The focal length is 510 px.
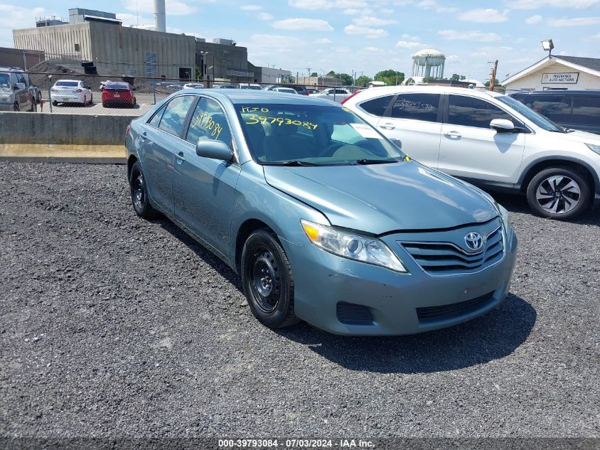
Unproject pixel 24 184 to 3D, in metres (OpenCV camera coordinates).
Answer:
(-4.13, -0.61, 7.61)

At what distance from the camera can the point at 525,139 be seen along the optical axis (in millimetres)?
7104

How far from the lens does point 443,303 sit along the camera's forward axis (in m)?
3.21

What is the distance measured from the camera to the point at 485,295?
3501 millimetres

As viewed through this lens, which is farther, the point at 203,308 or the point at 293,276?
the point at 203,308

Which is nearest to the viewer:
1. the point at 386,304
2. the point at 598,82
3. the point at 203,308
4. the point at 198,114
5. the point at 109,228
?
the point at 386,304

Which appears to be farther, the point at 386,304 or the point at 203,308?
the point at 203,308

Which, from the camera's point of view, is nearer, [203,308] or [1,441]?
[1,441]

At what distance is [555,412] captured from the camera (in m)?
2.90

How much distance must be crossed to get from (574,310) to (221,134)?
331 cm

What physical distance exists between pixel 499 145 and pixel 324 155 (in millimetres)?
3976

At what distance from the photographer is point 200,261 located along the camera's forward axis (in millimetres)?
4984

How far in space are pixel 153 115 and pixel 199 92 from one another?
1.04 metres

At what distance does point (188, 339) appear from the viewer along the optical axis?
11.6ft

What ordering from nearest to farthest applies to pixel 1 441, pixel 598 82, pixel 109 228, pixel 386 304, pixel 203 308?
pixel 1 441
pixel 386 304
pixel 203 308
pixel 109 228
pixel 598 82

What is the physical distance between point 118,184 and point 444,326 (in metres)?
6.01

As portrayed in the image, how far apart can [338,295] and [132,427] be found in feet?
4.46

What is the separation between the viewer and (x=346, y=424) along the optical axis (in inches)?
108

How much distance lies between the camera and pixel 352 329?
10.5ft

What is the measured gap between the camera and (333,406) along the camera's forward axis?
2885mm

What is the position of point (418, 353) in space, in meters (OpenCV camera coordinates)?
(0.81, 0.88, 3.47)

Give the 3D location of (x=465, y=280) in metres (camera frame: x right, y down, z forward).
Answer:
(1.06, 0.36, 3.25)

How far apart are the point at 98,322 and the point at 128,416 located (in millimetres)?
1166
